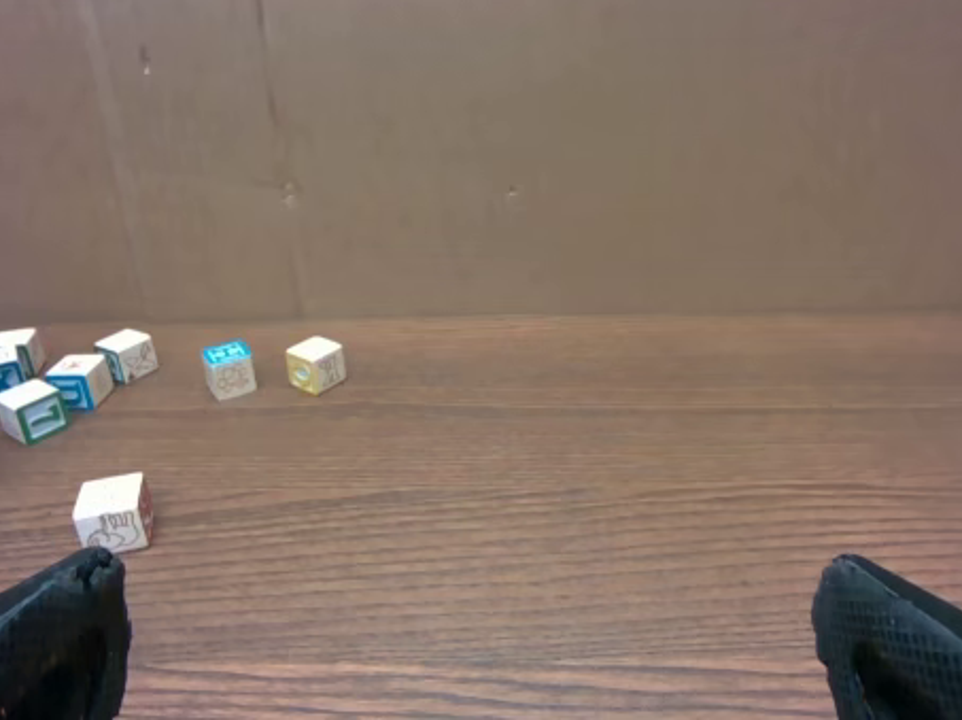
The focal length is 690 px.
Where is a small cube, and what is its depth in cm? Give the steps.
Location: (32, 415)
Endpoints: (20, 384), (41, 437)
Size in the image = sqrt((41 - 20)**2 + (437 - 384)**2) = 57 px
Physical size ~ 3.9 cm
Depth = focal length * physical size / size in the image = 690 * 3.9 / 57 = 47.2 cm
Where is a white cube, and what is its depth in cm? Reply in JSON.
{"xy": [126, 349], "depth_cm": 52.3}
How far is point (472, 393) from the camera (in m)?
0.509
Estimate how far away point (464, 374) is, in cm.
53.4
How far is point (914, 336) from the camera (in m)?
0.585
